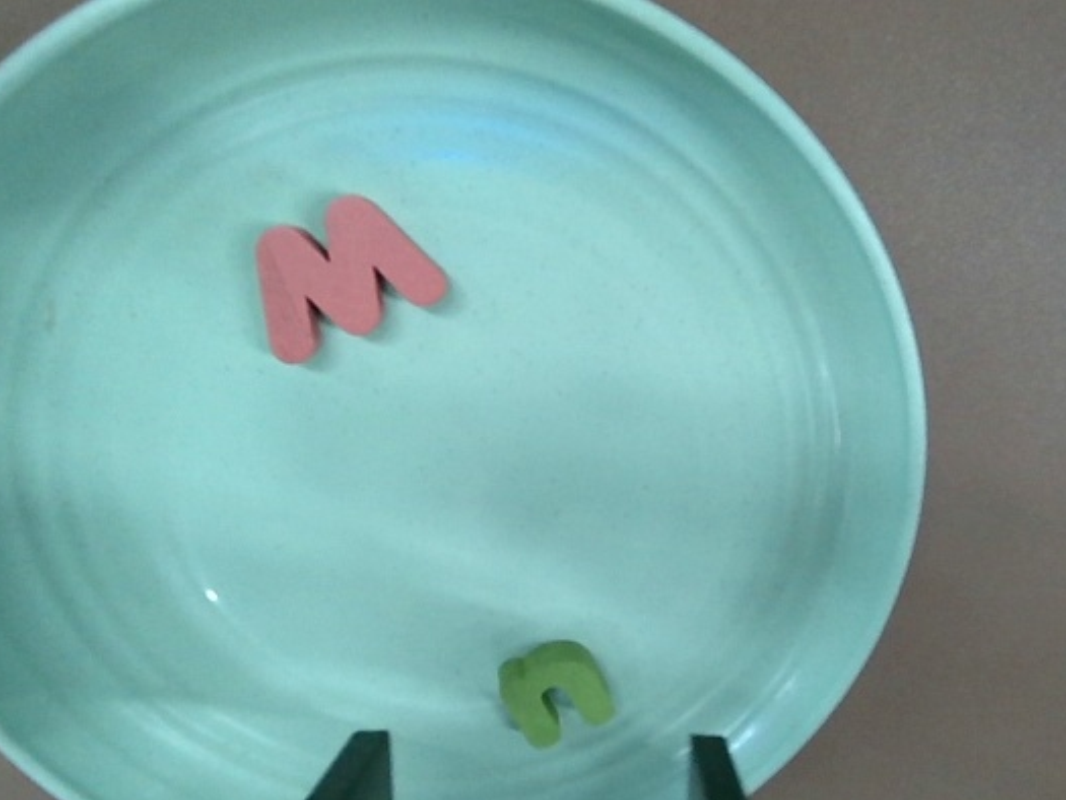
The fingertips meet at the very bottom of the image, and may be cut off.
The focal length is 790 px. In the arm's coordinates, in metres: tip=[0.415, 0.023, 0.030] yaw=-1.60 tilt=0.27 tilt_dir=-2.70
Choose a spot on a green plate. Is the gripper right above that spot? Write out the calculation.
Green plate: at (815, 242)
Where the gripper would land: (536, 697)
Offset right in the image ≈ 0.056 m
Offset up in the image ≈ 0.105 m
Image right, in the arm's axes = (cos(yaw), sin(yaw)) = (cos(-1.60), sin(-1.60)) = (-0.029, -1.000)
Image up, in the arm's axes = (-sin(yaw), cos(yaw)) = (1.000, -0.029)
Move = offset right * image right + offset up * image up = 0.056 * (-0.029, -1.000) + 0.105 * (1.000, -0.029) = (0.103, -0.059) m
Goal = tip + move = (0.415, 0.023) + (0.103, -0.059) = (0.518, -0.036) m
Distance to move = sqrt(0.103^2 + (-0.059)^2) = 0.119 m
Lined up (within 0.02 m)? 0.119 >= 0.02, so no
